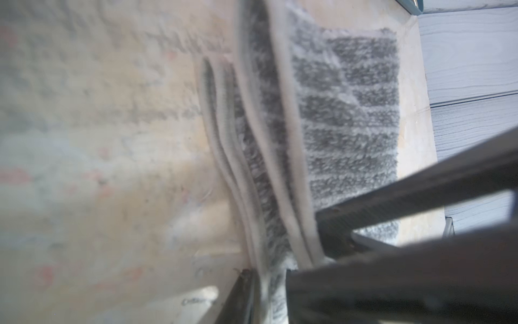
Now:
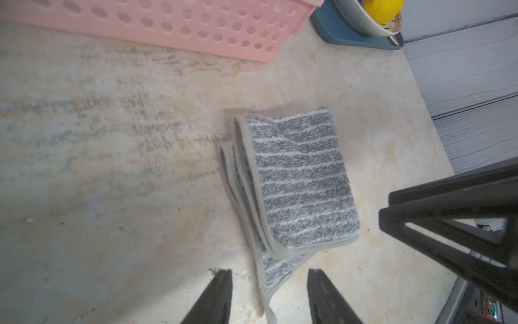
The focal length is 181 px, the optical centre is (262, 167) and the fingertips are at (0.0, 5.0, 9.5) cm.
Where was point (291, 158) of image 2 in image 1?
[346, 109]
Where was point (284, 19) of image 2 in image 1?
out of view
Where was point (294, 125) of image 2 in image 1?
[343, 51]
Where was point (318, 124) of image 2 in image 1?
[383, 56]
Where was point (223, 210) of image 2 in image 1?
[204, 190]
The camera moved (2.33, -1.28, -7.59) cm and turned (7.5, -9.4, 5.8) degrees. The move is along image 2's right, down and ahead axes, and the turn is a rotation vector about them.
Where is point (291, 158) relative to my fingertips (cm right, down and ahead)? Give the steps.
Same point in image 1: (346, 109)
Lens distortion: small
With the camera's turn undone = (346, 109) rotated by (-7.5, 9.4, -5.8) degrees = (376, 120)
Parallax in x = 376 − 291 = 85 px
Pixels from centre = 376 − 262 = 114 px
Depth = (focal length × move right − pixels from centre × move ahead) ÷ parallax = (181 × 2.33 − 114 × (-7.59)) ÷ 85 = (421.73 − (-865.26)) ÷ 85 = 1286.99 ÷ 85 = 15.1 cm
Right of the camera = (x − centre x) × depth ÷ focal length = (291 − 262) × 15.1 ÷ 181 = 2.4 cm
Down from the camera = (y − centre y) × depth ÷ focal length = (158 − 167) × 15.1 ÷ 181 = -0.8 cm
From the fingertips = (right, down, depth) − fingertips = (2.4, -0.8, 15.1) − (0.0, 5.0, 9.5) = (2.4, -5.8, 5.6) cm
Between the fingers? no
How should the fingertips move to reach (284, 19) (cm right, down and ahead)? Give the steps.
Same point in image 1: out of view, so can't triangulate
Depth ≈ 17.1 cm
Right of the camera ≈ 2.1 cm
Down from the camera ≈ -13.1 cm
From the fingertips = (right, down, depth) − fingertips = (2.1, -13.1, 17.1) − (0.0, 5.0, 9.5) = (2.1, -18.1, 7.6) cm
Between the fingers? no
